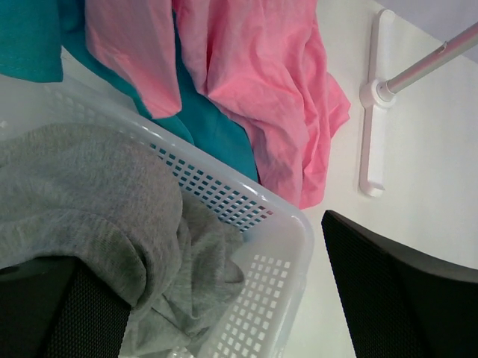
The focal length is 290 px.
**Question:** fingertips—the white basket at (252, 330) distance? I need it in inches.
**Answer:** 7.2

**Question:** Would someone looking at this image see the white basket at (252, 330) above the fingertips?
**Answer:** no

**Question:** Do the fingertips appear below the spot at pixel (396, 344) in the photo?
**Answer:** no

